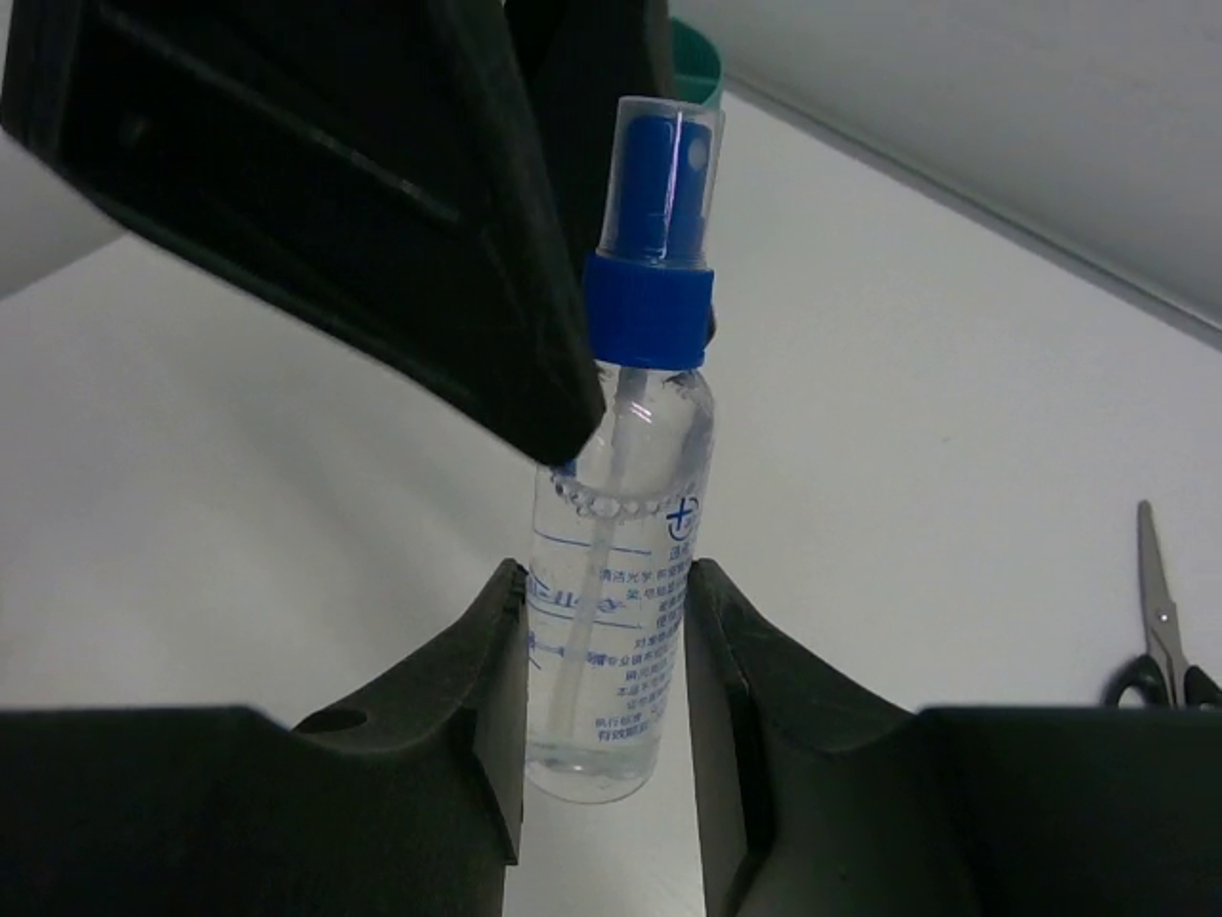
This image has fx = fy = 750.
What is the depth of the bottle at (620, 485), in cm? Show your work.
Real span ~ 13.0 cm
Opposite edges: (573, 799), (678, 104)
Span in pixels = sqrt((678 - 573)**2 + (799 - 104)**2) = 703 px
Depth = focal length * real span / span in pixels = 750 * 13.0 / 703 = 13.9 cm
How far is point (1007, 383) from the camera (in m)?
0.47
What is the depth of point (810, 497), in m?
0.42
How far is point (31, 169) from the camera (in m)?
0.55
